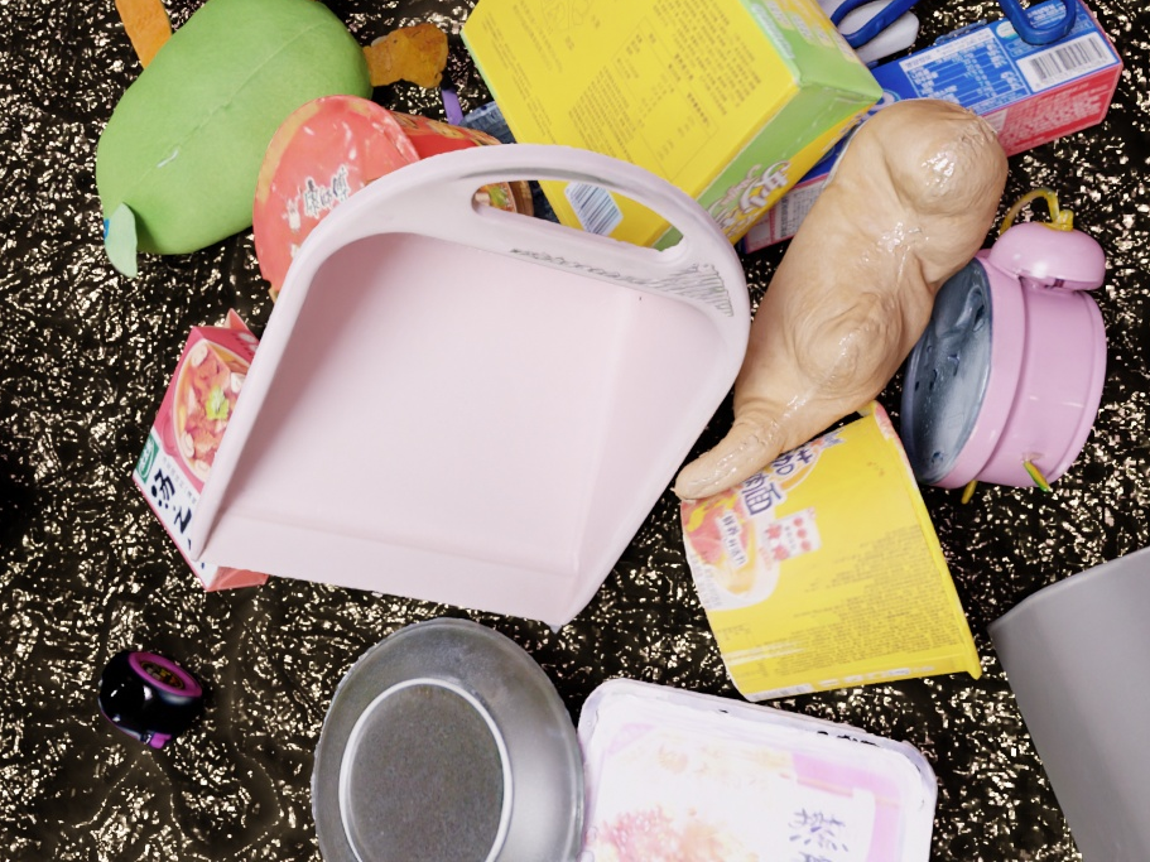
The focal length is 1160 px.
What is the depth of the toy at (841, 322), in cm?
57.2
